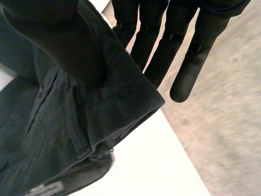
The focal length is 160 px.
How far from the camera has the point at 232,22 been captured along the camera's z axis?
510mm
